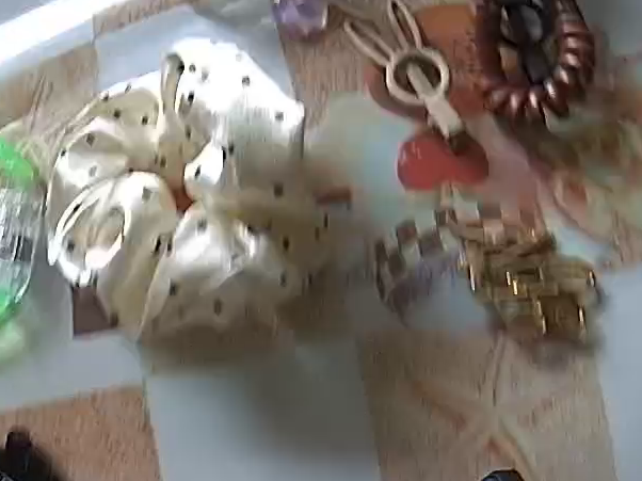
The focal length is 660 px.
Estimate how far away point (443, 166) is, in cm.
18.5
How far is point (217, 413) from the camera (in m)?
0.20
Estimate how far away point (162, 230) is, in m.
0.17
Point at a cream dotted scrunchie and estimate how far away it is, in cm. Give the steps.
Location: (181, 202)
Edges: (98, 299), (288, 97)
Size in pixels = sqrt((288 - 98)^2 + (299 - 97)^2) = 277 px
True size ≈ 7.3 cm
Depth = focal length * true size / size in pixels = 660 * 7.3 / 277 = 17.4 cm
